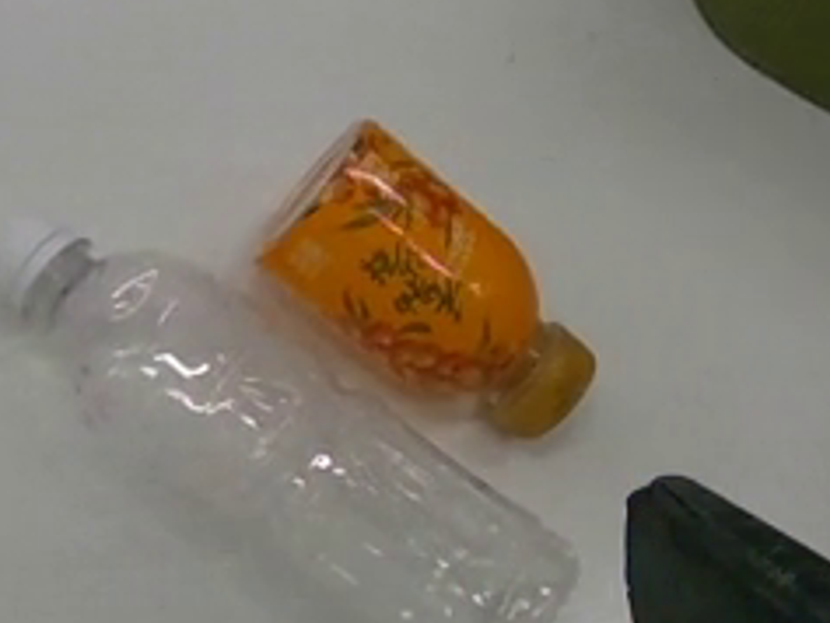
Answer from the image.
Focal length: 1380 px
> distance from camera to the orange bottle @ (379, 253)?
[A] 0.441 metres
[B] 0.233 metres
[A] 0.441 metres
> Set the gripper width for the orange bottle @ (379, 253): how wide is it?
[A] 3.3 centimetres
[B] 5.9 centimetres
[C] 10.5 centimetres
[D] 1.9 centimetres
[B] 5.9 centimetres
